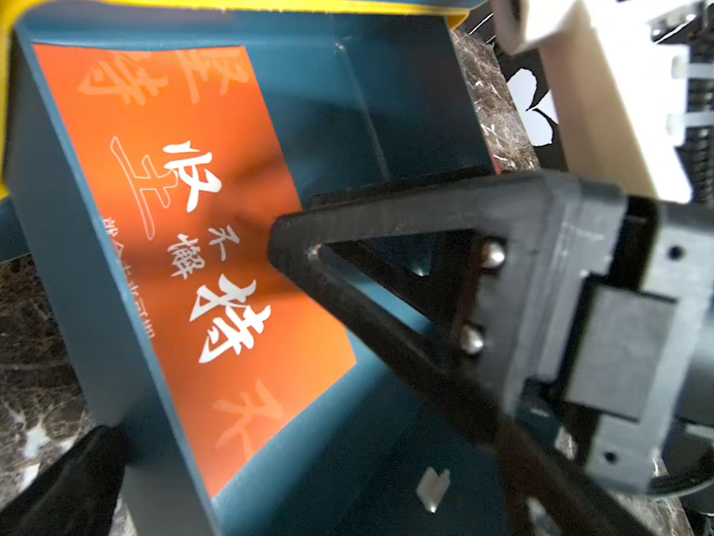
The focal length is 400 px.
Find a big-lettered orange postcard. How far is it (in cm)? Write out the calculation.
Pixel: (166, 117)
Endpoints: (141, 52), (286, 423)
Size in the image = sqrt((286 - 141)^2 + (423 - 52)^2) = 398 px
Real size ≈ 13.9 cm
Depth = focal length * real size / size in the image = 400 * 13.9 / 398 = 14.0 cm
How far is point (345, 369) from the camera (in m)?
0.180
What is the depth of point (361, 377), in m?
0.187
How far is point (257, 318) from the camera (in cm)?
15.2
